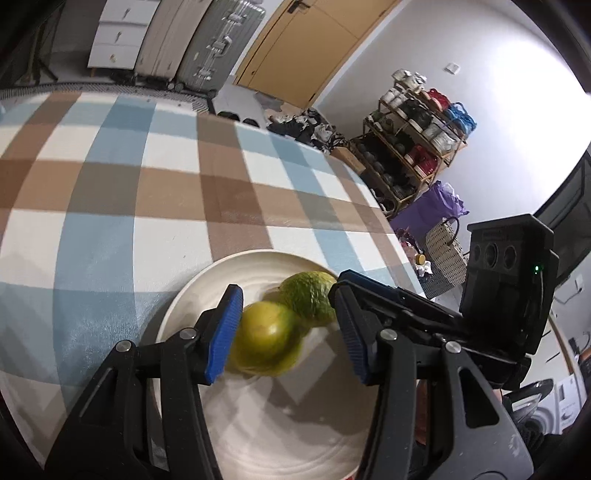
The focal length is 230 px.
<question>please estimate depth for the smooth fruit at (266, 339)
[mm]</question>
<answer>121 millimetres</answer>
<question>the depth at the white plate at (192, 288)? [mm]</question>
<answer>130 millimetres</answer>
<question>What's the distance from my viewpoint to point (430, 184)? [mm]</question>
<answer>1353 millimetres</answer>
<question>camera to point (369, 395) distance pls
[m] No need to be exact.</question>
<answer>0.17 metres</answer>
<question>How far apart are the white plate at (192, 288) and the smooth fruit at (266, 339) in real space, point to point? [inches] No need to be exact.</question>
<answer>2 inches</answer>
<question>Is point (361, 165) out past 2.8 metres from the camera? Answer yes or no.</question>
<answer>no</answer>
